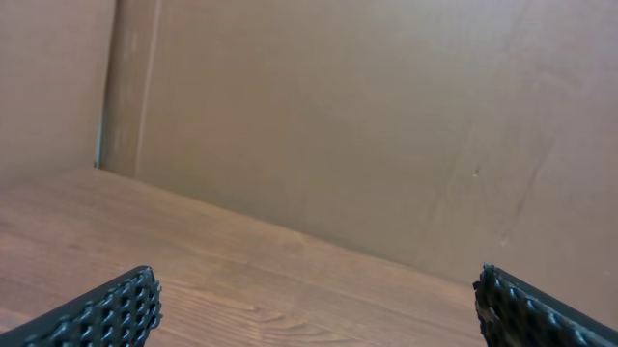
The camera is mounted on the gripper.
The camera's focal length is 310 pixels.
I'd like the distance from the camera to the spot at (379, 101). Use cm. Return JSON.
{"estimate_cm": 57.7}
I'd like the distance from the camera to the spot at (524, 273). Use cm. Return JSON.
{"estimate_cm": 61.1}
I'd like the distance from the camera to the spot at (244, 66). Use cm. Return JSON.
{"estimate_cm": 60.8}
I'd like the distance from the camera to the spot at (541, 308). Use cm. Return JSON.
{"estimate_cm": 7.1}
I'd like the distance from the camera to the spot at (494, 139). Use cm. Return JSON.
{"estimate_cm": 56.1}
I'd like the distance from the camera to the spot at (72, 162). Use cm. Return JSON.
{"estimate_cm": 67.0}
